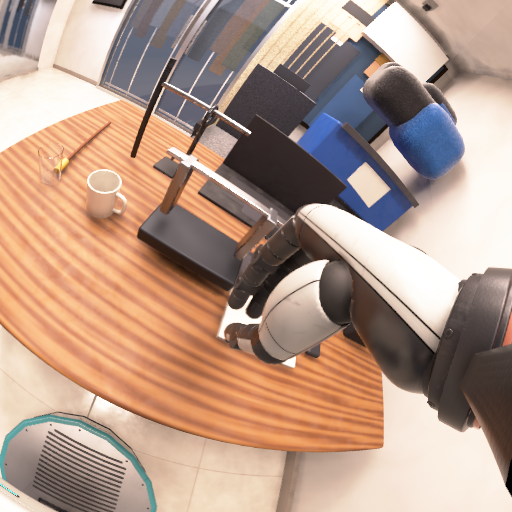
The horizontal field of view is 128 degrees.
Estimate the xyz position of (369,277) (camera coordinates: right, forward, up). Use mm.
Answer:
(46, 84, -9)

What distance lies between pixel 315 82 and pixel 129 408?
2.58 meters

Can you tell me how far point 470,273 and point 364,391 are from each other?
79.1 centimetres

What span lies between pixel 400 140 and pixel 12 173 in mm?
1777

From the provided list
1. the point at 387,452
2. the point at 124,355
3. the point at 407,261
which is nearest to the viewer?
the point at 407,261

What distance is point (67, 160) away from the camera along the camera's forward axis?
475 mm

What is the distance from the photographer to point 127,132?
2.390 feet

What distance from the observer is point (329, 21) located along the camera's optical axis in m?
1.25

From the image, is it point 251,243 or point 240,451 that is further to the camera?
point 240,451

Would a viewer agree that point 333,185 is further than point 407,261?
Yes

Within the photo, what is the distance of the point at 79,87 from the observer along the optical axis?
1770 millimetres

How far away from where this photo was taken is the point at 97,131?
0.61 meters

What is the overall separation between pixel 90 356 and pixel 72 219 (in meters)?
0.34

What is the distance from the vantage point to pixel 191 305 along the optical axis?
528 millimetres

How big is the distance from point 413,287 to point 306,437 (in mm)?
632

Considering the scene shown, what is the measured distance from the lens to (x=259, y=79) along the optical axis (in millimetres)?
1392

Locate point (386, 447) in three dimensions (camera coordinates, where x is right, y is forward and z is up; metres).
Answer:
(0.607, 0.670, -0.891)

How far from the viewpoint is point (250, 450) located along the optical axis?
0.98m

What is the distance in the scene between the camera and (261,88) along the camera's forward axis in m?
1.44

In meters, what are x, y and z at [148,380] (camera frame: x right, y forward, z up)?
(-0.213, 0.371, -0.246)

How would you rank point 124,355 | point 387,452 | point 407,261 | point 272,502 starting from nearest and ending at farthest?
point 407,261 → point 124,355 → point 387,452 → point 272,502

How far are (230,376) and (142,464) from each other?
863 mm
